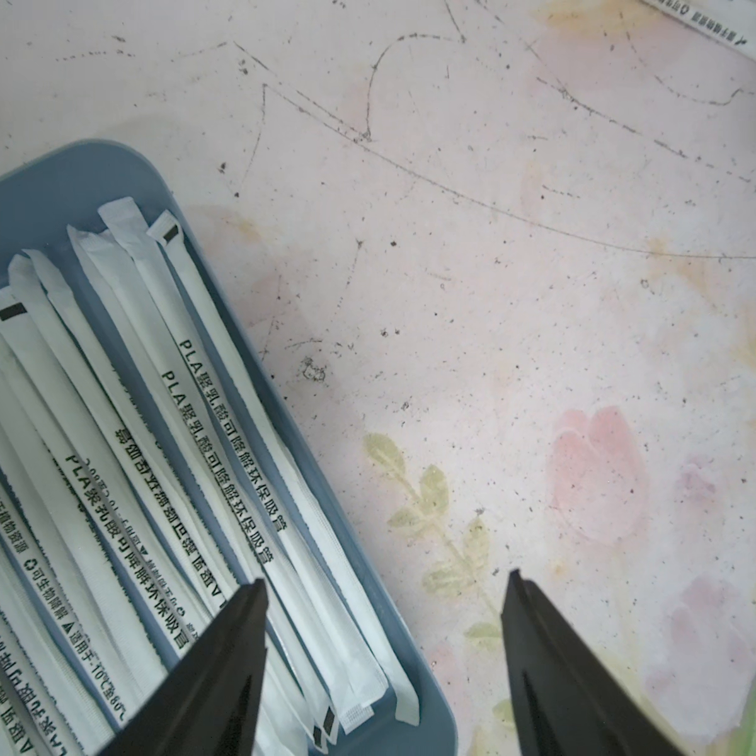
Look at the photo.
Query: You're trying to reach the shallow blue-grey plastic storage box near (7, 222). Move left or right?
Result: left
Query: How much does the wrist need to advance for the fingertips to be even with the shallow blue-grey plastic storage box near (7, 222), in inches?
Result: 4.4
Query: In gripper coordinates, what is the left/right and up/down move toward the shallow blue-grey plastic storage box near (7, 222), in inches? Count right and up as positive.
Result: (-5.9, 2.4)
